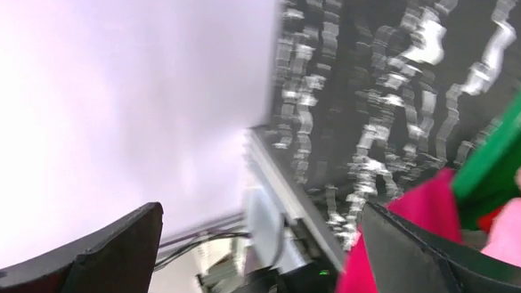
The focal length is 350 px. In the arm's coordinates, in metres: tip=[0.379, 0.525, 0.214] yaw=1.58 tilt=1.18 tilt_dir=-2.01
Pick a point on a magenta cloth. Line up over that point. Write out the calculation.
Magenta cloth: pixel (431, 208)
Going straight down, the gripper lands at: (518, 137)
Gap right in the image ≈ -0.011 m
Gap up in the image ≈ -0.046 m
Image right, in the arm's axes = (cos(yaw), sin(yaw)) = (cos(1.58), sin(1.58)) = (-0.009, 1.000)
Image up, in the arm's axes = (-sin(yaw), cos(yaw)) = (-1.000, -0.009)
Move = gap right · image right + gap up · image up = -0.011 · (-0.009, 1.000) + (-0.046) · (-1.000, -0.009) = (0.046, -0.011) m
Goal = tip + move = (0.379, 0.525) + (0.046, -0.011) = (0.425, 0.514) m
Distance to move = √(0.046² + (-0.011)²) = 0.047 m
Lined up before the move (within 0.02 m)? 0.047 ≥ 0.02, so no
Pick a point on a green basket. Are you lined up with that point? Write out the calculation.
Green basket: pixel (484, 184)
Going straight down, the gripper lands at: (518, 137)
Gap right in the image ≈ -0.006 m
Gap up in the image ≈ -0.036 m
Image right, in the arm's axes = (cos(yaw), sin(yaw)) = (cos(1.58), sin(1.58)) = (-0.009, 1.000)
Image up, in the arm's axes = (-sin(yaw), cos(yaw)) = (-1.000, -0.009)
Move = gap right · image right + gap up · image up = -0.006 · (-0.009, 1.000) + (-0.036) · (-1.000, -0.009) = (0.036, -0.006) m
Goal = tip + move = (0.379, 0.525) + (0.036, -0.006) = (0.415, 0.519) m
Distance to move = √(0.036² + (-0.006)²) = 0.036 m
Lined up (within 0.02 m)? 0.036 ≥ 0.02, so no
